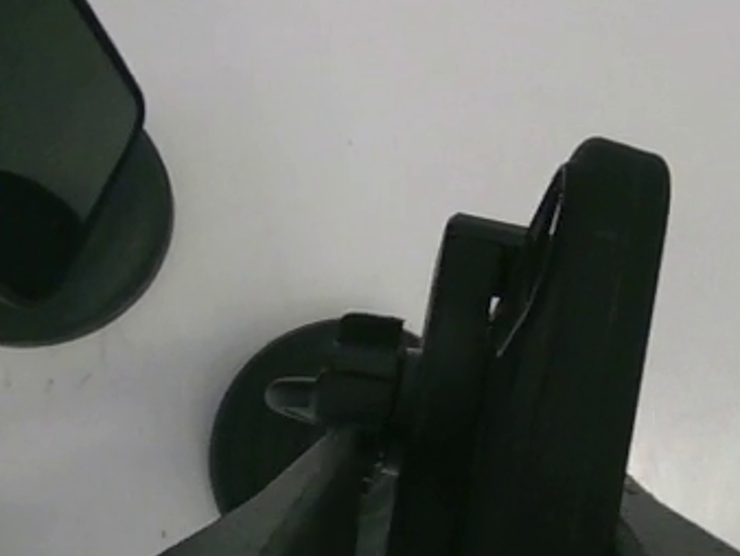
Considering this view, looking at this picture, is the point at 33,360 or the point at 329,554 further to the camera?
the point at 33,360

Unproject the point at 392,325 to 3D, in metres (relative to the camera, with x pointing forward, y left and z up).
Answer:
(0.162, -0.005, -0.009)

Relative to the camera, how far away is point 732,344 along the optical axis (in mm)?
378

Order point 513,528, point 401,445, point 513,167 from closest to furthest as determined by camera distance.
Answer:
1. point 513,528
2. point 401,445
3. point 513,167

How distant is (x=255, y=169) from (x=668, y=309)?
0.20 metres

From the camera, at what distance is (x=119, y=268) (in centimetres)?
35.8

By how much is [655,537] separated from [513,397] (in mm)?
26

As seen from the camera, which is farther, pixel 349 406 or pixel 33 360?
pixel 33 360

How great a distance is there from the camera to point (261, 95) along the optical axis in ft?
1.30

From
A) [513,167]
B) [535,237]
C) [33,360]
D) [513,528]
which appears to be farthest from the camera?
[513,167]

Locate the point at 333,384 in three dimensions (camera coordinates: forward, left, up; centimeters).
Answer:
(15.6, 0.6, -1.9)

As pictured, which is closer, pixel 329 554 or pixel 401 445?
pixel 329 554

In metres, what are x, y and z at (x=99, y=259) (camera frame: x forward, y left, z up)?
(0.357, 0.106, 0.007)

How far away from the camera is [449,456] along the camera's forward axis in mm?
145

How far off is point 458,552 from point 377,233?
0.863ft

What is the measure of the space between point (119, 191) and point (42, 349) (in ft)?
0.23

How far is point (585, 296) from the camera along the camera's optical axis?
102mm

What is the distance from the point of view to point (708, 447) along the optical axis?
1.197 ft

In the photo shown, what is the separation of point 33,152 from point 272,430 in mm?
149

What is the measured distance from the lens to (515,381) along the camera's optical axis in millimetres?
108

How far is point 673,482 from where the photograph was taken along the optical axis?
360 mm

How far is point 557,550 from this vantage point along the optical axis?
95mm

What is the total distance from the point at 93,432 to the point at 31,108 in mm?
166
